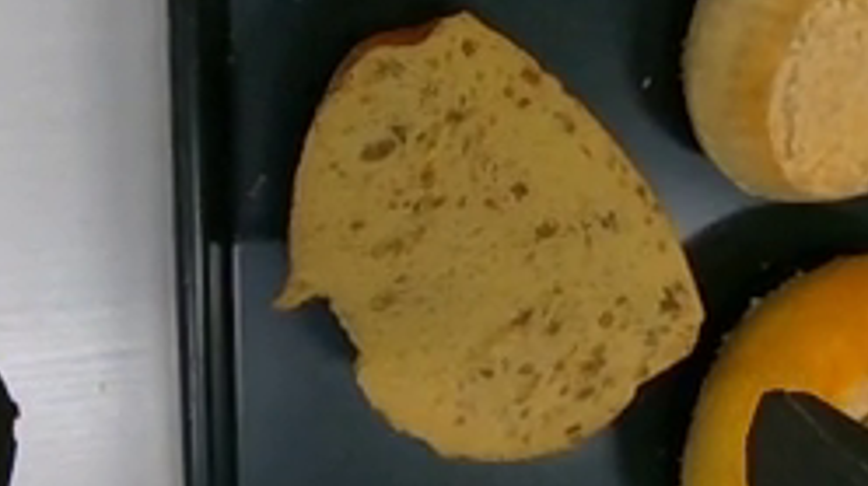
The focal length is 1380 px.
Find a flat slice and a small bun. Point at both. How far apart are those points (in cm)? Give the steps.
Flat slice: pixel (488, 246), depth ≈ 30.7 cm
Small bun: pixel (813, 54), depth ≈ 30.1 cm
Difference across the image ≈ 8.3 cm
Depth difference = 30.7 - 30.1 = 0.6 cm
Straight-line distance = √(difference across the image² + depth difference²) = √(8.3² + 0.6²) = 8.3 cm
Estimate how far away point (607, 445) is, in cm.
36.4
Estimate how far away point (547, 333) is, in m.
0.32
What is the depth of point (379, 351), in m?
0.31
